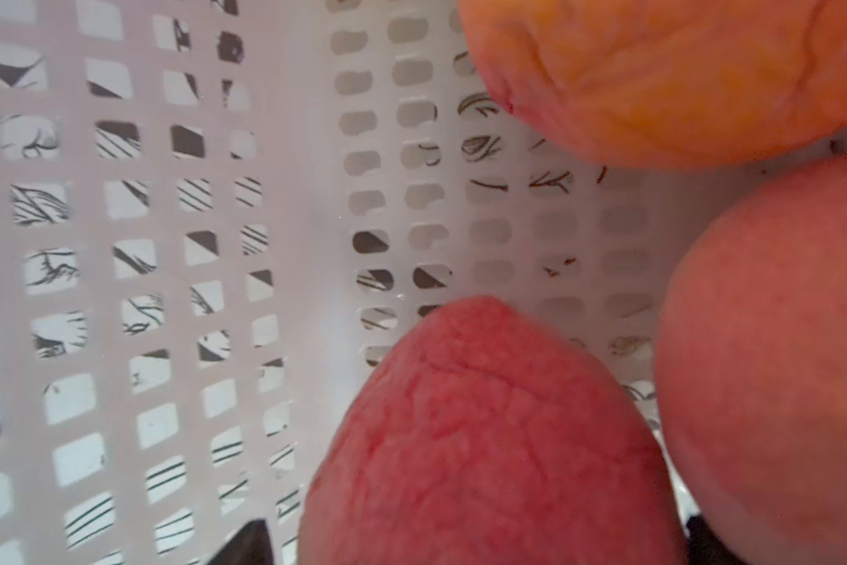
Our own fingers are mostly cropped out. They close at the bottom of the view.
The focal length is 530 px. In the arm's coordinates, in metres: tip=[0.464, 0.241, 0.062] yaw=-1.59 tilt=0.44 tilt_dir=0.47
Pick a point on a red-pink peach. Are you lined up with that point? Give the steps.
Red-pink peach: pixel (487, 505)
Spot straight below the gripper: (480, 553)
Gap right in the image ≈ 0.006 m
Gap up in the image ≈ 0.019 m
Image right, in the arm's axes = (cos(yaw), sin(yaw)) = (cos(-1.59), sin(-1.59)) = (-0.019, -1.000)
Image up, in the arm's axes = (-sin(yaw), cos(yaw)) = (1.000, -0.019)
Move = gap right × image right + gap up × image up = 0.006 × (-0.019, -1.000) + 0.019 × (1.000, -0.019) = (0.019, -0.006) m
Goal = tip + move = (0.464, 0.241) + (0.019, -0.006) = (0.483, 0.235) m
Distance to move = √(0.019² + (-0.006)²) = 0.01992 m
Lined up (within 0.02 m)? 0.01992 < 0.02, so yes
